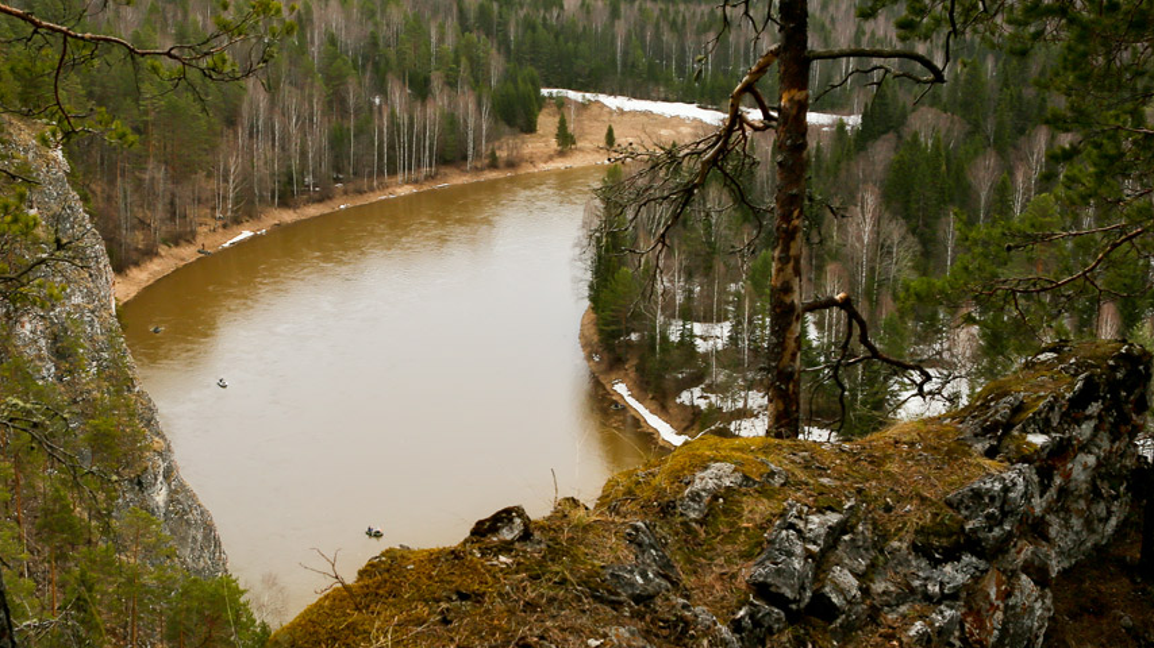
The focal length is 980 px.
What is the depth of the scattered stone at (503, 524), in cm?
501.6
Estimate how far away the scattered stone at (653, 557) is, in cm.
502.3
